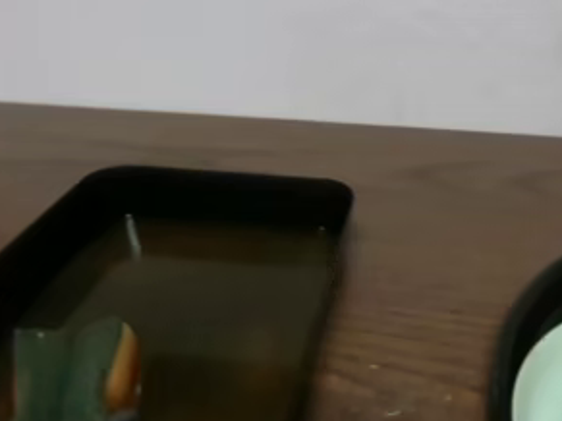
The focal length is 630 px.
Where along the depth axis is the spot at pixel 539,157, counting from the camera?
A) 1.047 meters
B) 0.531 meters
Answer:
B) 0.531 meters
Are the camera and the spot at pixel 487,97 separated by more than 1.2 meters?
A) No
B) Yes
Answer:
A) No
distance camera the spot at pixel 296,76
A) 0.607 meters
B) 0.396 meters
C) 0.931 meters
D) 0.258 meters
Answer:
A) 0.607 meters
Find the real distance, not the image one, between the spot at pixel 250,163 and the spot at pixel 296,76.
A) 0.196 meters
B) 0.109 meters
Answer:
B) 0.109 meters
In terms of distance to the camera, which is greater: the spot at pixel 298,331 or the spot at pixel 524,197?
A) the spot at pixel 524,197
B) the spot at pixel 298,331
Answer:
A) the spot at pixel 524,197
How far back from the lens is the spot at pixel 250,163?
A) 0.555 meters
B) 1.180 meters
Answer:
A) 0.555 meters
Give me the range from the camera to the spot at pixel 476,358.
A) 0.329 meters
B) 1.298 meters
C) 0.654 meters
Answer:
A) 0.329 meters
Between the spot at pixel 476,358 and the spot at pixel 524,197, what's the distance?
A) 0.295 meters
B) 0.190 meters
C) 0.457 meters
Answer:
B) 0.190 meters
